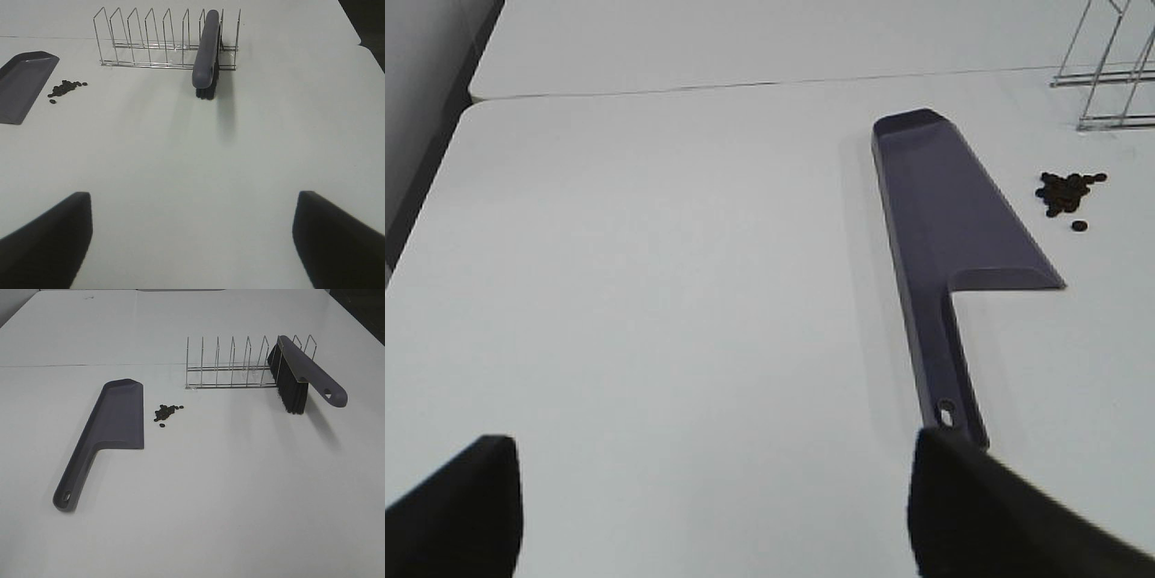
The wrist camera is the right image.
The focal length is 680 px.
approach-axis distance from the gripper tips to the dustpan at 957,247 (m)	0.382
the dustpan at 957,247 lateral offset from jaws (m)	right: 0.187
